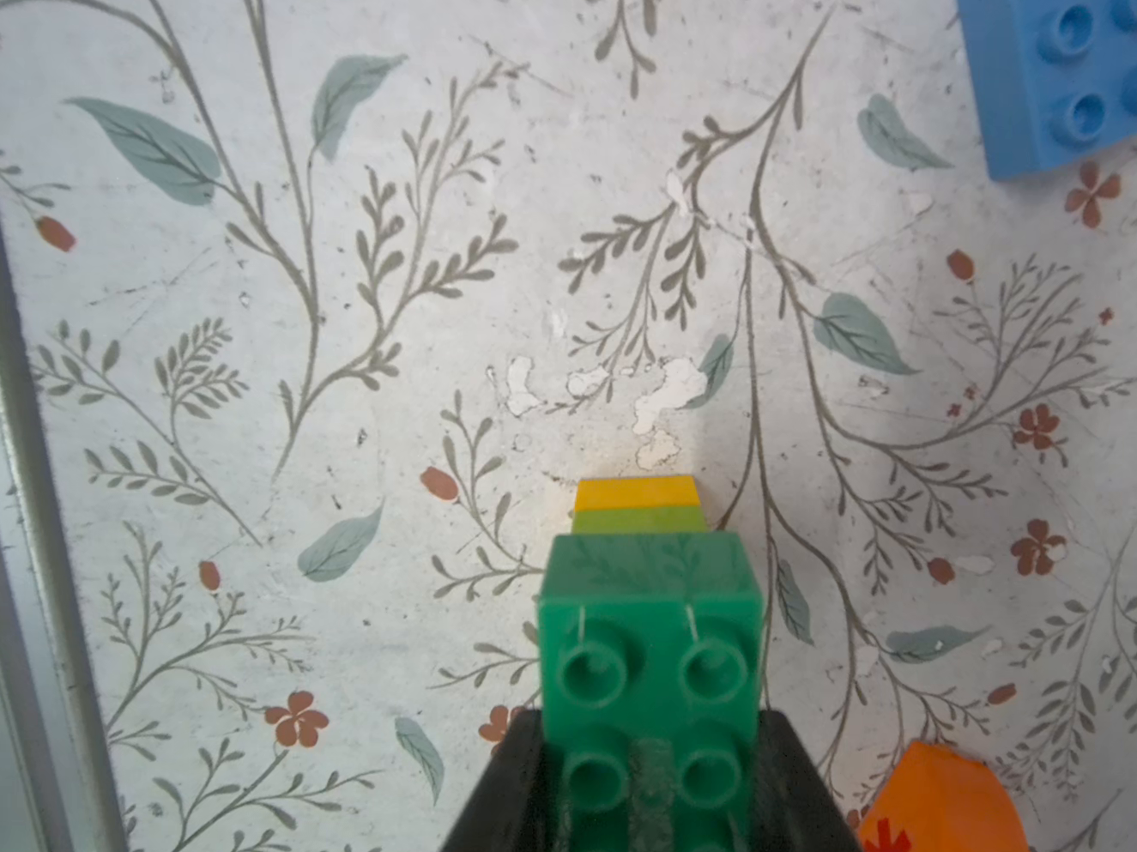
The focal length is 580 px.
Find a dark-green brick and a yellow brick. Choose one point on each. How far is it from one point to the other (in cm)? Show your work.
Dark-green brick: pixel (651, 672), depth ≈ 8.0 cm
Yellow brick: pixel (638, 492), depth ≈ 15.4 cm
Gap across the image ≈ 1.5 cm
Depth gap = 15.4 - 8.0 = 7.4 cm
Straight-line distance = sqrt(gap across the image^2 + depth gap^2) = sqrt(1.5^2 + 7.4^2) = 7.6 cm
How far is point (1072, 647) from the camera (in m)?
0.183
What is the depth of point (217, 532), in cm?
15.9
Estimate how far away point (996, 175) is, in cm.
14.4
